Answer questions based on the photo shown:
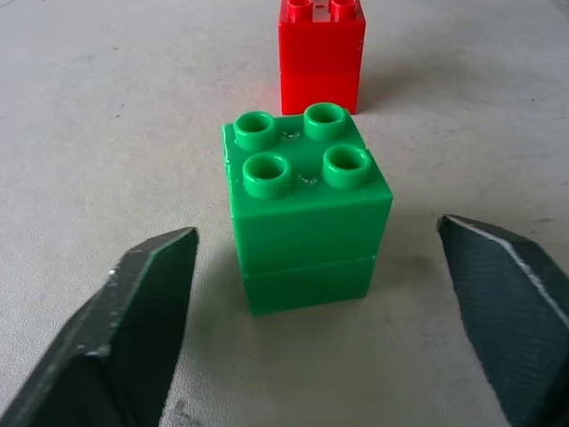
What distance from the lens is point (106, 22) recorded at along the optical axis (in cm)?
22.6

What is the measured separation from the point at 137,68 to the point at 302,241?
156mm

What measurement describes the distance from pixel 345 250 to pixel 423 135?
0.267ft

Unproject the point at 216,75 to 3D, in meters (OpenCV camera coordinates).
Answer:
(-0.033, -0.067, 0.179)

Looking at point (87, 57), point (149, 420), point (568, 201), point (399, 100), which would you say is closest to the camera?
point (149, 420)

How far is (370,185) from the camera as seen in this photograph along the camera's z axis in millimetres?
78

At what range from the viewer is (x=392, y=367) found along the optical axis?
0.279 feet

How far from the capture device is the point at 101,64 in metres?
0.192

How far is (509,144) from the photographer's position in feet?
0.448

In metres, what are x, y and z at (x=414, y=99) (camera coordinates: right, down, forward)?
(0.057, -0.050, 0.158)

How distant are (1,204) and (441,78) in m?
0.186

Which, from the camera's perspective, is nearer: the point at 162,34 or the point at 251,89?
the point at 251,89

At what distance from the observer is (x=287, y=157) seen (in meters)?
0.085

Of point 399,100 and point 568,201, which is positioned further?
point 399,100

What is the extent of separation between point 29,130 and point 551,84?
231 millimetres

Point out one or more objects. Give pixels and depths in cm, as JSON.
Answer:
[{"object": "red cube", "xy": [320, 55], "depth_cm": 13.6}]

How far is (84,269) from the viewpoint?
0.350ft

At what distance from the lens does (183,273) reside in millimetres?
89
